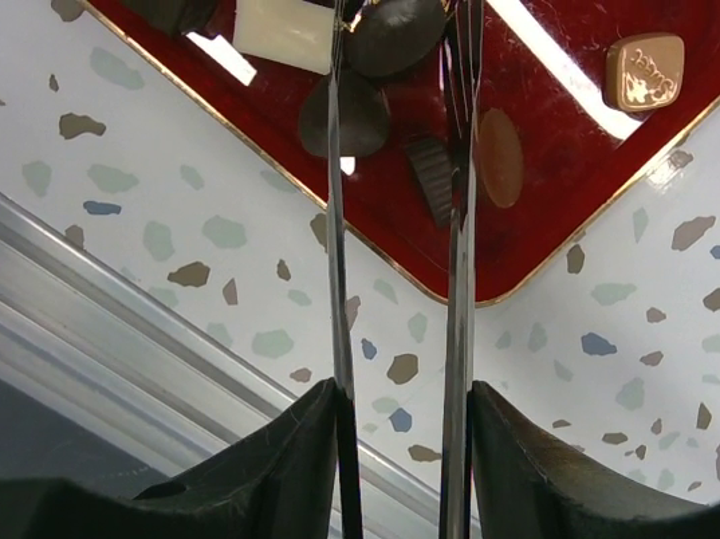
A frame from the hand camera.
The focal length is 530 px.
1. Forward distance along the approach axis, fingertips to the long metal tweezers at <461, 47>? A rough figure will do.
Roughly 13 centimeters ahead of the tips.
2. For the long metal tweezers at <461, 47>, what's the left/right correction for the gripper? A rough figure will do.
2 centimeters to the right, approximately.
3. How far are the tips of the gripper jaws from the red tray at <587, 150>? A rough figure will do.
About 14 centimeters from the red tray at <587, 150>.
4. how far till the fingertips are even with the cream-white bar at <288, 32>
A rough figure will do.
The cream-white bar at <288, 32>: 11 centimeters.
5. You're trying to reach the cream-white bar at <288, 32>. Move left or right?
Pretty sure it's left.
